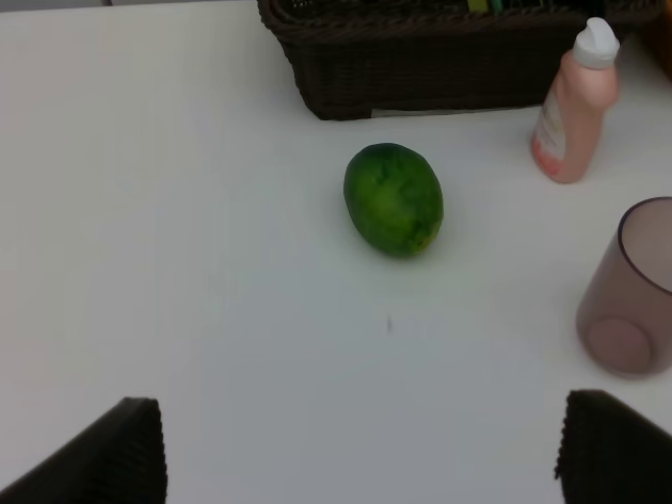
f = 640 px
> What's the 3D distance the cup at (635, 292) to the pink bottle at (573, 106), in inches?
The real-world distance between the cup at (635, 292) and the pink bottle at (573, 106) is approximately 6.2 inches.
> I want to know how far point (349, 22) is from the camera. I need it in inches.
Point (349, 22) appears at a camera distance of 17.6 inches.
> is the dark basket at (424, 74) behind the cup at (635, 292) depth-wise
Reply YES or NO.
YES
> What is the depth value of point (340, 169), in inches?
In this image, the depth of point (340, 169) is roughly 19.9 inches.
